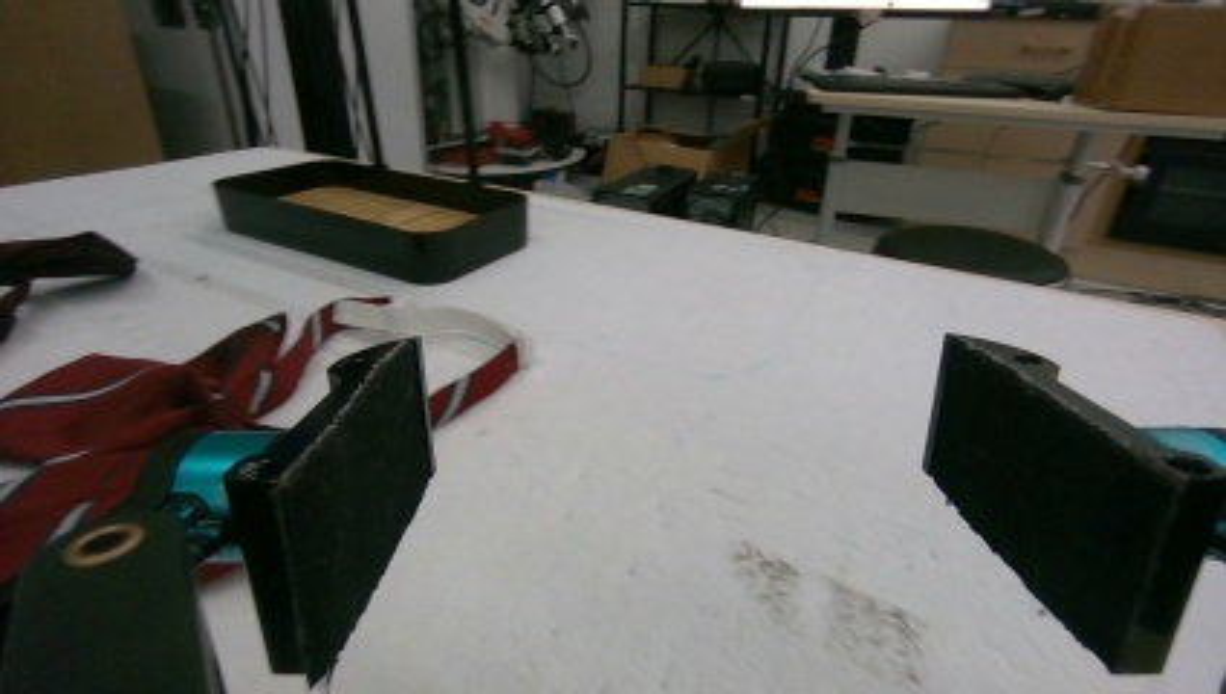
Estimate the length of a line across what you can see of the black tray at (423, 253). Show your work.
True span: about 19.7 cm
Edge pixels: (219, 193), (521, 247)
Span in pixels = sqrt((521 - 219)^2 + (247 - 193)^2) = 307 px
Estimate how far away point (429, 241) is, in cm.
33.2
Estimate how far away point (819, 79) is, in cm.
140.0
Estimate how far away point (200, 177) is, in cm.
53.4
